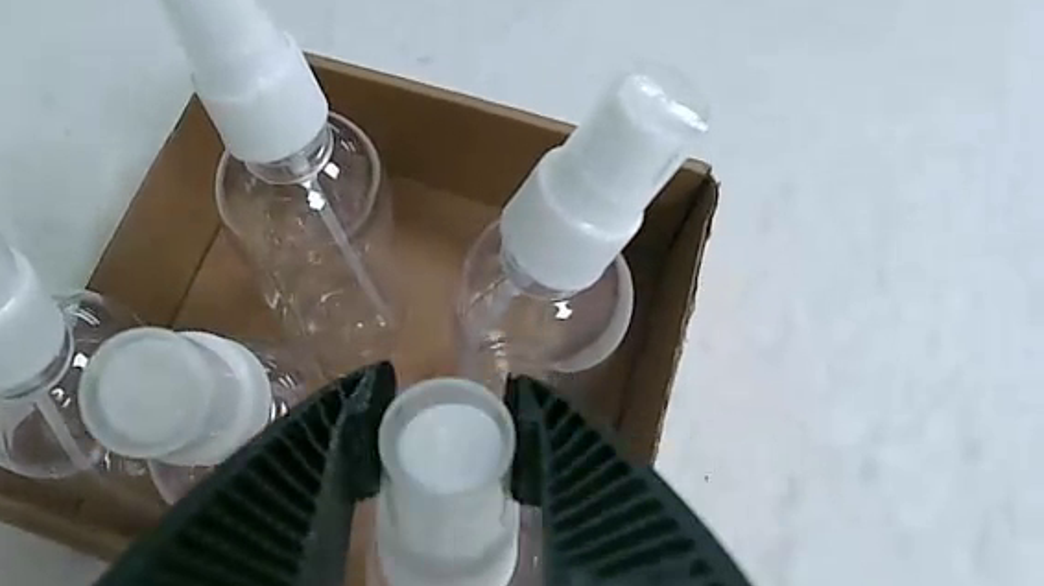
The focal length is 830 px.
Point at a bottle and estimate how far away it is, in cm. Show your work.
Position in the image: (303, 207)
Opposite edges: (220, 163), (350, 120)
Size in pixels = sqrt((350 - 220)^2 + (163 - 120)^2) = 137 px
True size: about 3.1 cm
Distance from the camera = focal length * true size / size in pixels = 830 * 3.1 / 137 = 18.8 cm
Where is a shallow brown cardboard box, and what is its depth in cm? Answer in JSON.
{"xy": [456, 152], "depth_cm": 27.0}
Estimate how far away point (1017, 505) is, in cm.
25.3
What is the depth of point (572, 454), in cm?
11.3
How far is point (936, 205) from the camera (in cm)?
29.4
